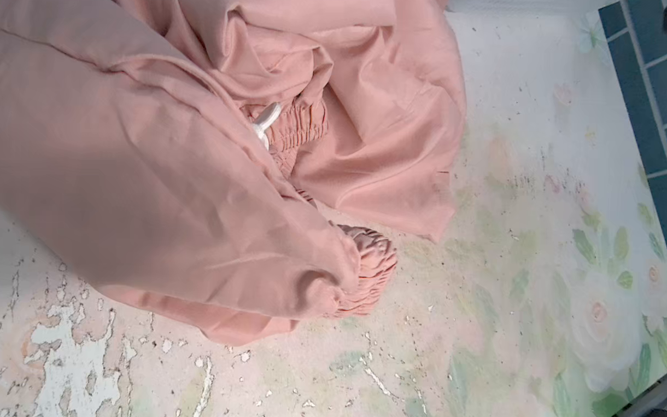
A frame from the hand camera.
Question: What's the distance from my viewpoint to the spot at (x=590, y=50)?
Answer: About 0.643 m.

Question: Is the spot at (x=613, y=292) at less than 0.8 m from the camera?
Answer: Yes.

Question: What's the camera depth reading for the spot at (x=420, y=363)?
Answer: About 0.345 m.

Question: Camera-to-spot at (x=316, y=212) range?
Answer: About 0.172 m.

Question: I'm trying to figure out if the spot at (x=606, y=11) or the spot at (x=382, y=365) is closer to the camera. Which?
Answer: The spot at (x=382, y=365).

Question: Say how far the spot at (x=316, y=212) is from the spot at (x=606, y=11).
Answer: About 0.757 m.

